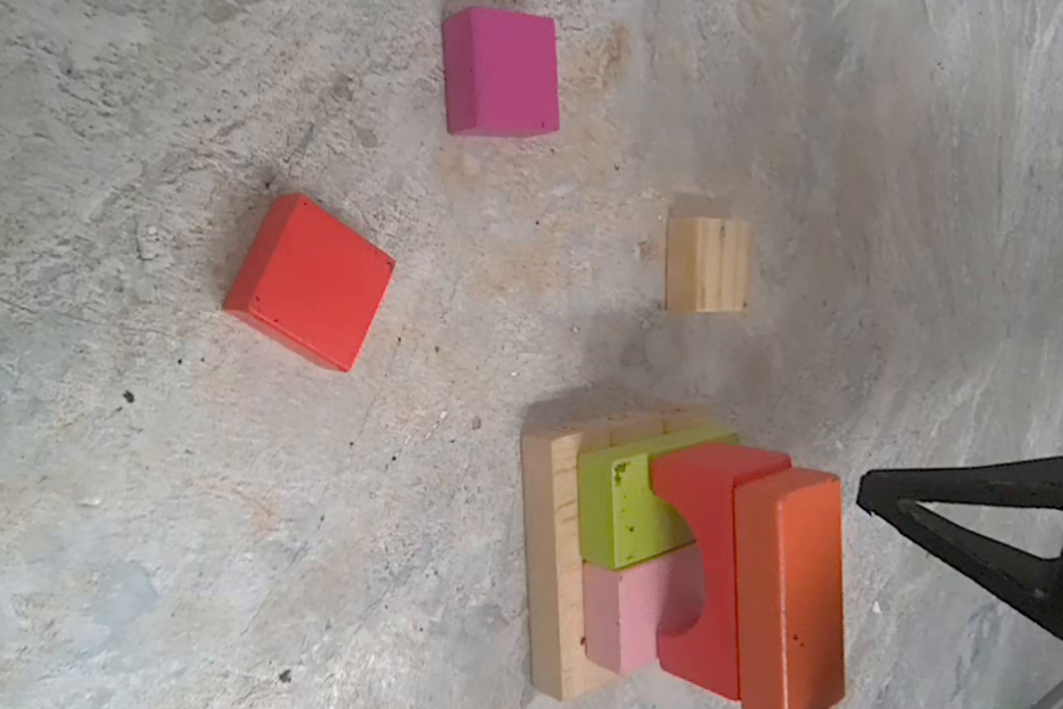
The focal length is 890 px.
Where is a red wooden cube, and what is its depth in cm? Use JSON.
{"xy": [312, 282], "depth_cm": 21.0}
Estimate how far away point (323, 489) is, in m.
0.231
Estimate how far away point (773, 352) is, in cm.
35.1
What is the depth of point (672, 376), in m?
0.314
